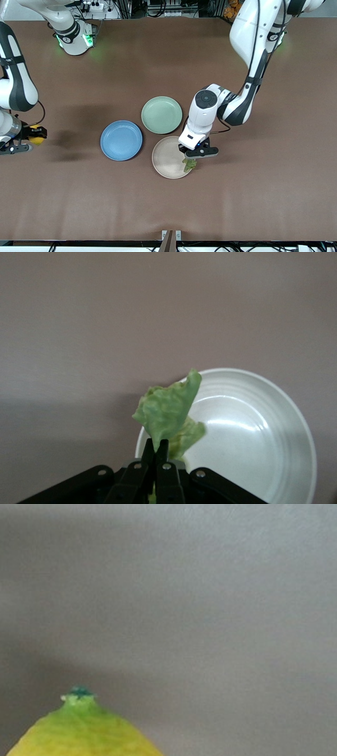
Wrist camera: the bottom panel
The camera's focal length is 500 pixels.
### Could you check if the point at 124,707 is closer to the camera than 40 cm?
Yes.

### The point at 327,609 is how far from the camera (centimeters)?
26.0 cm.

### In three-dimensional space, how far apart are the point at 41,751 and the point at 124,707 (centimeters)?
12.7 cm.

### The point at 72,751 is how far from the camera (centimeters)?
13.6 cm.

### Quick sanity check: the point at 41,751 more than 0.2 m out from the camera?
No.

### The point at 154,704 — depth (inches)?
10.4 in.

